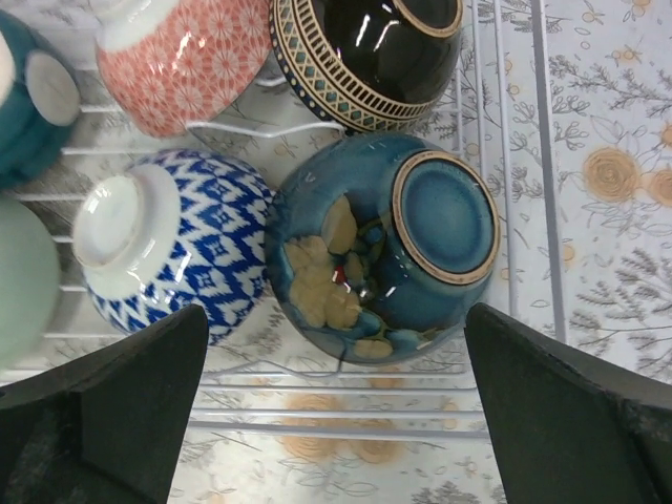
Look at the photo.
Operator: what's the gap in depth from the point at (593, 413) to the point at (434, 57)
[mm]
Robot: 153
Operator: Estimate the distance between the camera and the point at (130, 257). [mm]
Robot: 204
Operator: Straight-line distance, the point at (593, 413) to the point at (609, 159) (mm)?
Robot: 297
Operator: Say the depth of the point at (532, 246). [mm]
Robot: 306
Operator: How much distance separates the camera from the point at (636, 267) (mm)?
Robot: 302
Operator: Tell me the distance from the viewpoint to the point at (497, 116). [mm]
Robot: 322
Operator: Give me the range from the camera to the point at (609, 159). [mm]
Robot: 315
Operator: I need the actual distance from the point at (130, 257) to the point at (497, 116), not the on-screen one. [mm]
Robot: 258
